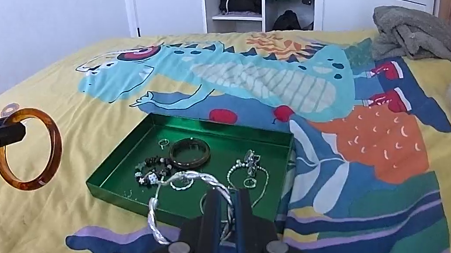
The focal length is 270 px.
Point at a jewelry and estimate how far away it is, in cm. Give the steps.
Position in the image: (184, 145)
Edge pixels: (169, 153), (210, 153)
Span in the image = 210 - 169 = 41 px
Actual span: about 7.7 cm
Distance = focal length * actual span / span in the image = 270 * 7.7 / 41 = 50.7 cm
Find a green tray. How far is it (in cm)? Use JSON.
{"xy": [111, 182], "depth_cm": 42.7}
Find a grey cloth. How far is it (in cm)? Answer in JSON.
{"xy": [413, 34], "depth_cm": 59.8}
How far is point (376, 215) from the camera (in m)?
0.317
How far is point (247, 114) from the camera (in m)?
0.574
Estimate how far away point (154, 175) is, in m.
0.428
